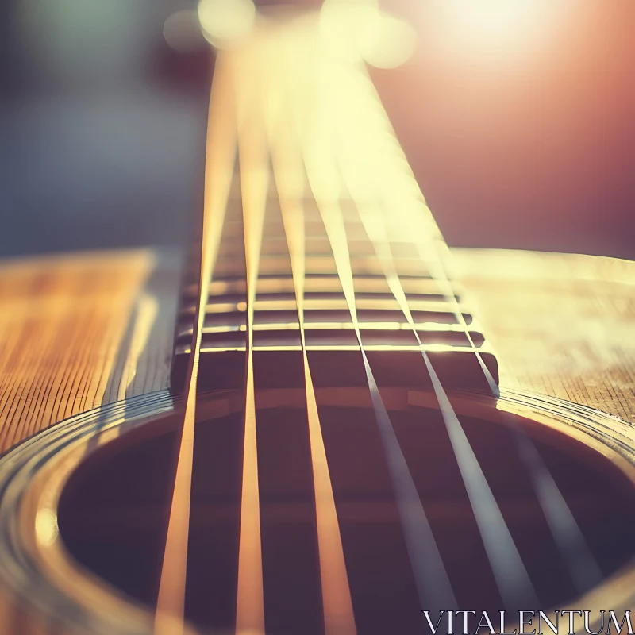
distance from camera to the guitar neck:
27.2 cm.
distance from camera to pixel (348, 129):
35.4 cm.
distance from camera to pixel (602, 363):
22.5 cm.
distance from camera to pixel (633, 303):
26.8 cm.
